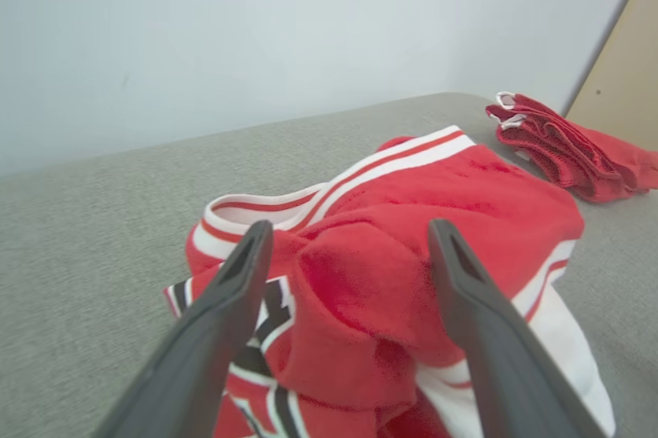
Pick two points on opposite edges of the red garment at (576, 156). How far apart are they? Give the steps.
Physical size ≈ 17.0 cm
Endpoints: (499, 124), (650, 188)
Apparent size = √((650 − 499)² + (188 − 124)²) = 164 px
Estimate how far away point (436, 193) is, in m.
0.152
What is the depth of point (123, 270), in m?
0.190
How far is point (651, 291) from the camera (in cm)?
28.5
